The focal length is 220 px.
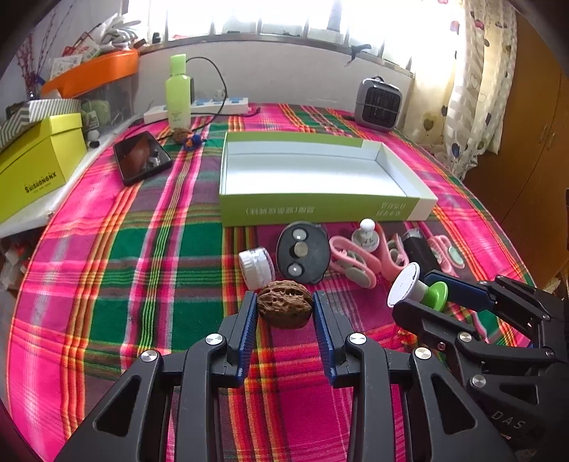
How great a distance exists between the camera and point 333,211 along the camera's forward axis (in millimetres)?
198

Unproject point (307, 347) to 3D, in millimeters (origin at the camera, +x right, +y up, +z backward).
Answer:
(15, -69, -131)

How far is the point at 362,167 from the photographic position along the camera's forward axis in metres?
0.302

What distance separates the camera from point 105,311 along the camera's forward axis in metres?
0.122

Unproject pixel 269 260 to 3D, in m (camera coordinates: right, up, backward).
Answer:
(-0.010, -0.013, -0.144)

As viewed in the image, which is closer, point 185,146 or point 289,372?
point 289,372

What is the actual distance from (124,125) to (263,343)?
0.618 meters

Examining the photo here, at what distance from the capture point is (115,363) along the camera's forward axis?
0.324ft

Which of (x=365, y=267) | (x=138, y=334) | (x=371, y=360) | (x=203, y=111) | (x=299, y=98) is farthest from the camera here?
(x=299, y=98)

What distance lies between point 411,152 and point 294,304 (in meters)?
0.490

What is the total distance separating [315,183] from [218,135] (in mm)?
199

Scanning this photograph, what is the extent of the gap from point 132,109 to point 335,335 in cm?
76.4

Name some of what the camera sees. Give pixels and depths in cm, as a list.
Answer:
- plaid tabletop (142, 284): 14.4 cm
- white cap (257, 267): 13.9 cm
- open green box (320, 210): 19.4 cm
- pink clips (352, 263): 16.1 cm
- black disc (303, 252): 15.3 cm
- walnut (285, 308): 10.5 cm

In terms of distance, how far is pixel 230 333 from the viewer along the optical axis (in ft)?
0.273

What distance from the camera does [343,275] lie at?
172 millimetres

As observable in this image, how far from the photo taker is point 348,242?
6.84 inches

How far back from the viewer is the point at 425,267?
6.19 inches

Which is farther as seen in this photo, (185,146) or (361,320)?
(185,146)
